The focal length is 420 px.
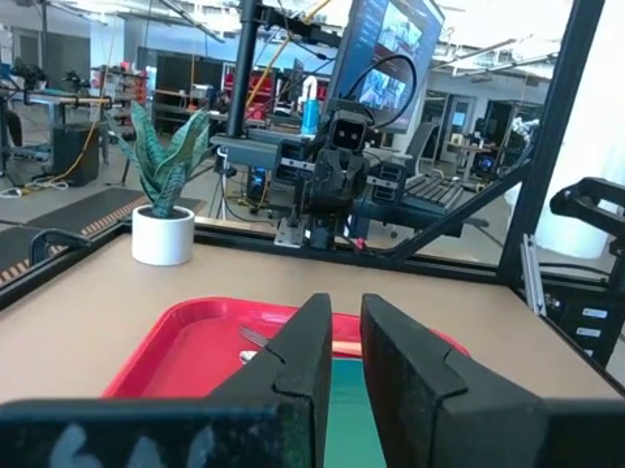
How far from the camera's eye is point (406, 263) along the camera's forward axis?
0.873 m

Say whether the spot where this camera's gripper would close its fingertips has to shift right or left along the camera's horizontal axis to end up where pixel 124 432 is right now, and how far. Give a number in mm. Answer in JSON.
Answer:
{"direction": "left", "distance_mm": 25}

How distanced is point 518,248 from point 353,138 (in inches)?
16.75

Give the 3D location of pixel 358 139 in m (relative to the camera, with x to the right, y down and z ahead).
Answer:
(0.070, -0.143, 0.646)

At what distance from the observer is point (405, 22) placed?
4.280ft

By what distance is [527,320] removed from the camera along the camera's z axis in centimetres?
72.5

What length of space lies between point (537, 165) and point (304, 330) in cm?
79.8

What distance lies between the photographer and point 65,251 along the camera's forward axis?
70.3cm

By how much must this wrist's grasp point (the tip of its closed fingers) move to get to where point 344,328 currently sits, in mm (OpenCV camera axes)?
(33, 103, 442)

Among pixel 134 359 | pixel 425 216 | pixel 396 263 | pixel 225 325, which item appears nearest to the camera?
pixel 134 359

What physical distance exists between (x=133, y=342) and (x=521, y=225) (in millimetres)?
704

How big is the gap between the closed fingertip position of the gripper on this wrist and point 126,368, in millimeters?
357

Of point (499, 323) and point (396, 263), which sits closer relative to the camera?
point (499, 323)

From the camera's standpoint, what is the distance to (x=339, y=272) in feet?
2.687

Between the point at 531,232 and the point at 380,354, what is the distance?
0.827 m

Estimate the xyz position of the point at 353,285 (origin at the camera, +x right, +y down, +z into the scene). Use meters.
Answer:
(0.074, 0.094, 0.770)

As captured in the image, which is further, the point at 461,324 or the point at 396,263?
the point at 396,263

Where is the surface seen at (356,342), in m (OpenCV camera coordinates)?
(0.056, 0.141, 0.544)

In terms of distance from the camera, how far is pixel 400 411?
2.93 inches

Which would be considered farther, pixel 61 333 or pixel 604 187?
pixel 604 187

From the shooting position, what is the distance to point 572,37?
0.649 metres

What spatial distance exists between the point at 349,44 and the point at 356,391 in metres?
0.918

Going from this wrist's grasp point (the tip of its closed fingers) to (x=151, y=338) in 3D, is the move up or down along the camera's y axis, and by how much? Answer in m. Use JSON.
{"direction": "down", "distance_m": 0.091}

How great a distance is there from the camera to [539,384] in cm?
53.5

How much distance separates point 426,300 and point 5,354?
0.607 metres

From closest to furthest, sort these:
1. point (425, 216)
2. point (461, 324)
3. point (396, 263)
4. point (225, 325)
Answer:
1. point (225, 325)
2. point (461, 324)
3. point (396, 263)
4. point (425, 216)

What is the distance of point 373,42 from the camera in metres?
1.181
